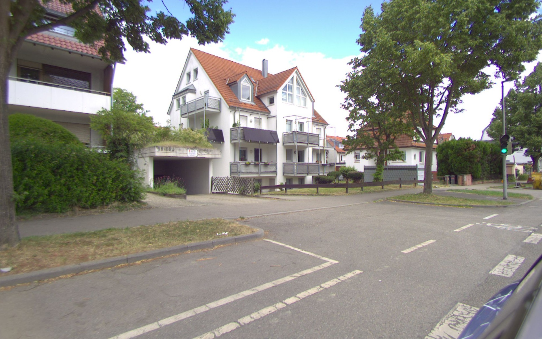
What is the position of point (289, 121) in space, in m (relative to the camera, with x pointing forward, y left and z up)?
(27.27, -2.11, 4.19)

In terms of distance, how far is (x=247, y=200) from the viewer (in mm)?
12112

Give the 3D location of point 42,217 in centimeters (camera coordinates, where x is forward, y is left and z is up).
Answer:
(691, 554, -123)

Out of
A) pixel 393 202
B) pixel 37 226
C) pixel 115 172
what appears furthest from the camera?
pixel 393 202

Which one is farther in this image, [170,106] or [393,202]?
[170,106]

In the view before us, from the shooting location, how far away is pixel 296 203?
1157 centimetres

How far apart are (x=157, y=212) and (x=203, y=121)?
16579 millimetres

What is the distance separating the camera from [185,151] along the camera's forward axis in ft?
51.5

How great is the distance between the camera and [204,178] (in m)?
18.4

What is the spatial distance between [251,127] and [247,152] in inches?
98.2

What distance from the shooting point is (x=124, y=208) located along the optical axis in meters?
8.14

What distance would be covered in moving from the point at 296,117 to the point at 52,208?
66.5ft

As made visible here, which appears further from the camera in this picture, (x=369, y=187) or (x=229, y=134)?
(x=229, y=134)

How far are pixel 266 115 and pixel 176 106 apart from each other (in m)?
10.00

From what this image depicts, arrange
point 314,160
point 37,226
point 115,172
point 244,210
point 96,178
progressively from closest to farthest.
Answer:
point 37,226 → point 96,178 → point 115,172 → point 244,210 → point 314,160

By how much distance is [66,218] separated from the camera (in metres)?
6.92

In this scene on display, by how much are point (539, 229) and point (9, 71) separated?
12.0 meters

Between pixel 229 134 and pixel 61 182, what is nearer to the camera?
pixel 61 182

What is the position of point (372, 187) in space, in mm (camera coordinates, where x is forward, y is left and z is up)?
(18095, -6795, -1338)

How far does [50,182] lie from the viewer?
278 inches

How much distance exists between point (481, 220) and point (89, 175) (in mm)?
11357

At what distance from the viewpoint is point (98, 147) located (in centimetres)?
863

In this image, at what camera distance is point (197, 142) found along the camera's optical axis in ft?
55.2
